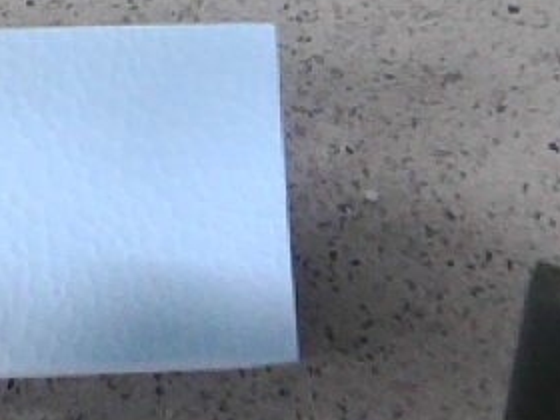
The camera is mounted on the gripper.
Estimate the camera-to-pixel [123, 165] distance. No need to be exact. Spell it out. One hundred seventy millimetres.
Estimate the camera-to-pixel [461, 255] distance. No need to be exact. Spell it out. Two hundred forty-one millimetres.
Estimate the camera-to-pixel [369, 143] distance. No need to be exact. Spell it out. Two hundred forty-three millimetres.
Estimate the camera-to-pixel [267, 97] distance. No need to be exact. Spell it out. One hundred seventy-six millimetres.
